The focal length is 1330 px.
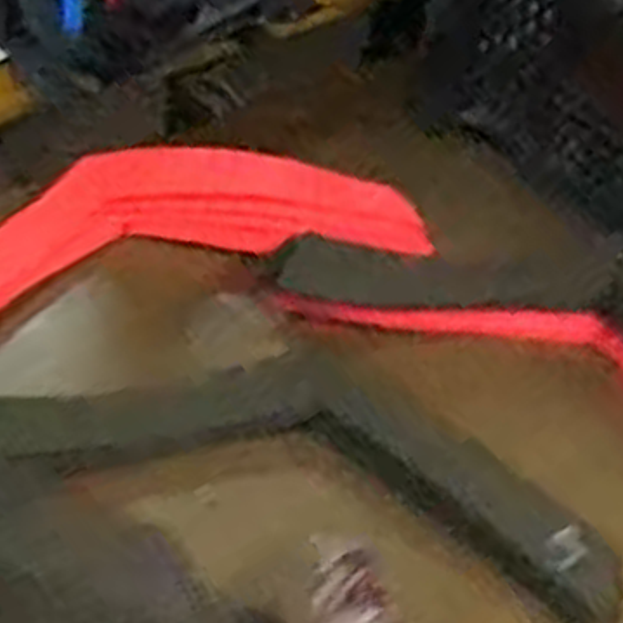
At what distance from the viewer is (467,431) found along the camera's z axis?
2.178ft

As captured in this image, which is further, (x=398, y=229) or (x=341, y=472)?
(x=398, y=229)

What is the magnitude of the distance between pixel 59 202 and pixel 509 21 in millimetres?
281

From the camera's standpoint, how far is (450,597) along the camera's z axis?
0.598 metres

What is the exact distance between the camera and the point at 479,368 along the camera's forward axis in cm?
70.9

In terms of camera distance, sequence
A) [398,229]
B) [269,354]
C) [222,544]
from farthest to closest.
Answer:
[398,229] > [269,354] > [222,544]

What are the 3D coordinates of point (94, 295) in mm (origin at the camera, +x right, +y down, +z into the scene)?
(-118, -8, 722)

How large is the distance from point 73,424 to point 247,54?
32.2 centimetres

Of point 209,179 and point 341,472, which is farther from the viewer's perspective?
point 209,179

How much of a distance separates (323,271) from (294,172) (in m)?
0.098

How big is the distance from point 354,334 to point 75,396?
152 millimetres

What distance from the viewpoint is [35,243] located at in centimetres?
72.7

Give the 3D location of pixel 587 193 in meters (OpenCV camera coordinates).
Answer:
(0.153, -0.066, 0.741)

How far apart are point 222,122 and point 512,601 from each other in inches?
16.76

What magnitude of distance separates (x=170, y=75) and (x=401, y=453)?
0.341m

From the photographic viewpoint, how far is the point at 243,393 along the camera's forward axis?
67.9 centimetres

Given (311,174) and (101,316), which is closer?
(101,316)

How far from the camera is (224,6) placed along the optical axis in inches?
34.33

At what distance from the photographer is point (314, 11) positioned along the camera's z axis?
2.912 feet

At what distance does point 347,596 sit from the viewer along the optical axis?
19.50 inches

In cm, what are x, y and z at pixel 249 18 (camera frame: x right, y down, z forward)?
(-4.1, -19.2, 87.5)

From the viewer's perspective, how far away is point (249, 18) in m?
0.875

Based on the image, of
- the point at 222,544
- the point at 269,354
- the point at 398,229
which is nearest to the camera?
the point at 222,544
